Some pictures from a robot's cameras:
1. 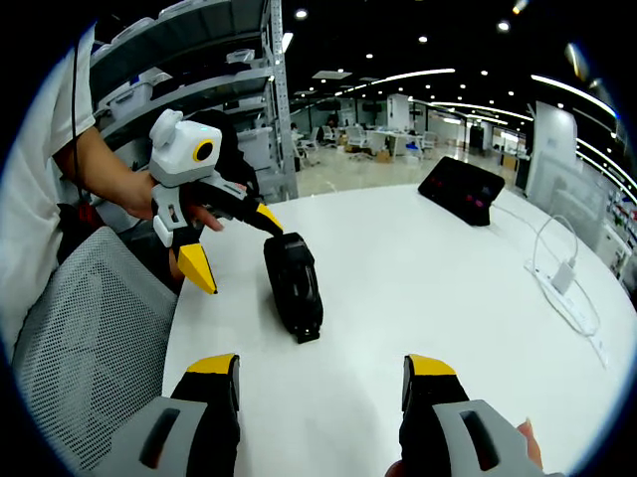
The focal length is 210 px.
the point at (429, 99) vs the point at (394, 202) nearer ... The point at (394, 202).
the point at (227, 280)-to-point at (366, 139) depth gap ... 370.7 centimetres.
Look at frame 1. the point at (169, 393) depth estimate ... 13.7 centimetres.
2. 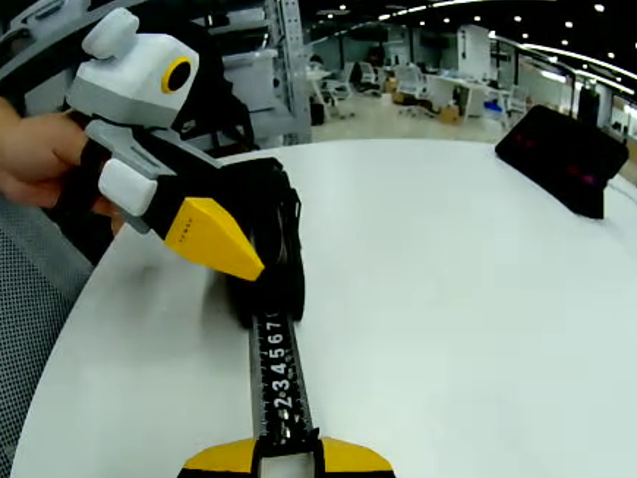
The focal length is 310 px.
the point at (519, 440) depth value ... 10.8 centimetres.
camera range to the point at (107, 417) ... 12.0 centimetres.
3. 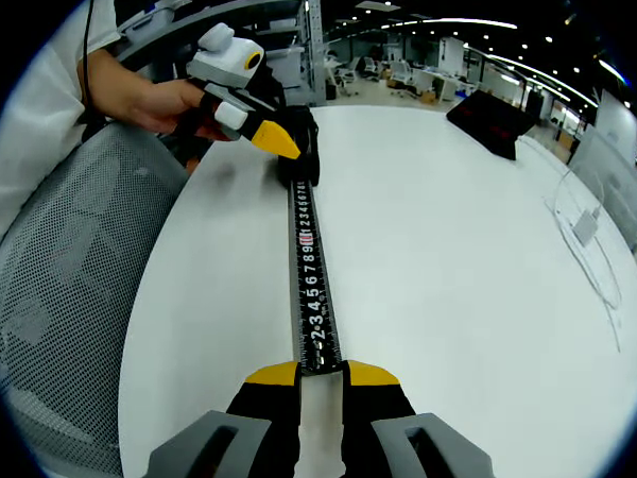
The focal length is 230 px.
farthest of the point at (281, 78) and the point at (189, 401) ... The point at (281, 78).
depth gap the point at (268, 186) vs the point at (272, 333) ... 11.5 centimetres.
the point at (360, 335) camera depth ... 13.6 centimetres.
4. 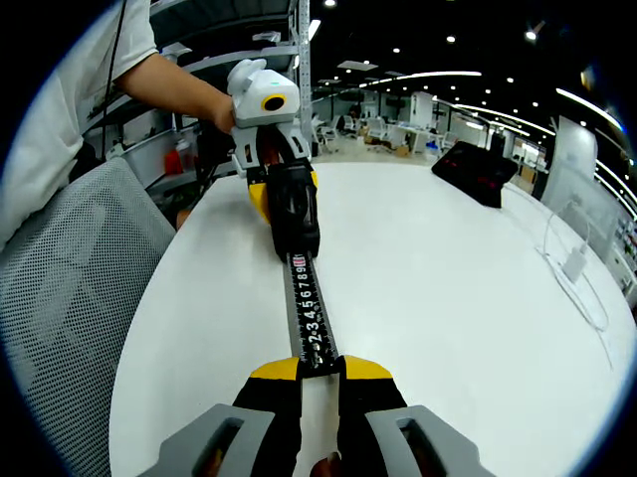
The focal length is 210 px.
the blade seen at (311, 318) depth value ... 13.7 centimetres.
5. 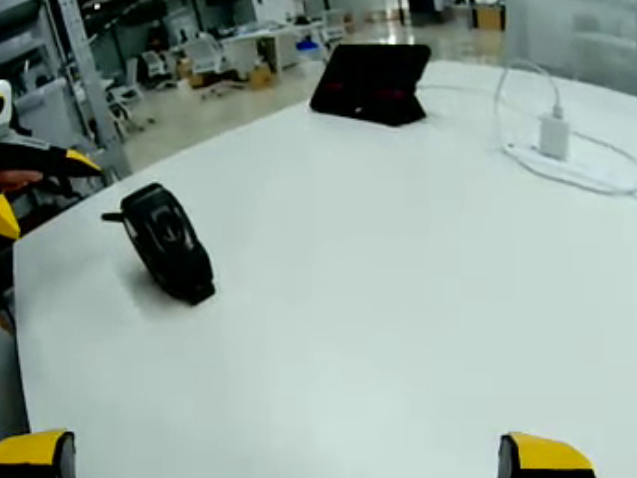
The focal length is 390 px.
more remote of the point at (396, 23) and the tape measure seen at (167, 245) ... The point at (396, 23).
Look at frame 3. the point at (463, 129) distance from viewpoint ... 40.5 centimetres.
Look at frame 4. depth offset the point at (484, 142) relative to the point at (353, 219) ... 329.4 centimetres.
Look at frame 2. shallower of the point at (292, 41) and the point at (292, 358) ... The point at (292, 358).
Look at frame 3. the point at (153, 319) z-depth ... 14.5 centimetres.
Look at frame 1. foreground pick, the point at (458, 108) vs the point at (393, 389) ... The point at (393, 389).
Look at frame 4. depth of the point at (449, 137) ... 393.6 centimetres.
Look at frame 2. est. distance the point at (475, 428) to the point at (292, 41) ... 94.3 centimetres.
